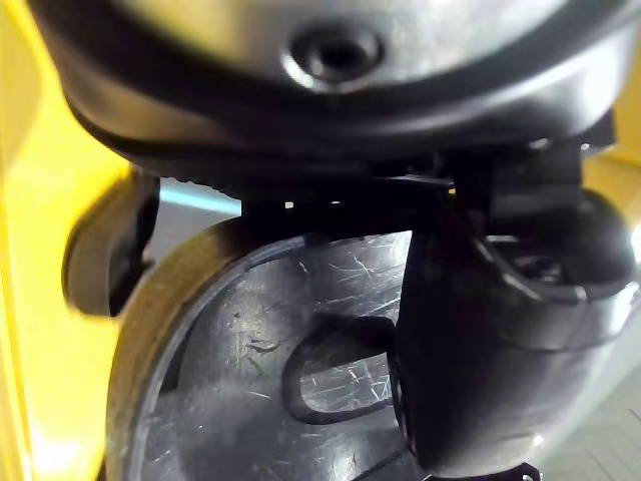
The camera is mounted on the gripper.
Operator: When you look at this photo, can you tell me which of the two, the spot at pixel (421, 425) or the spot at pixel (492, 320), is positioned farther away from the camera that took it?
Robot: The spot at pixel (421, 425).
Operator: The shell at (240, 381) — depth?
Robot: 4.1 in.
Operator: What is the depth value of the spot at pixel (237, 345)?
Robot: 3.9 in.
Operator: As seen in the photo, which lies farther from the camera: the spot at pixel (160, 368) or the spot at pixel (539, 351)?
Robot: The spot at pixel (160, 368).
Operator: Estimate the camera's range to the spot at pixel (143, 351).
Robot: 3.4 in.
Operator: Could you check if the spot at pixel (483, 460) is closer to the camera than 1 in?
Robot: No.
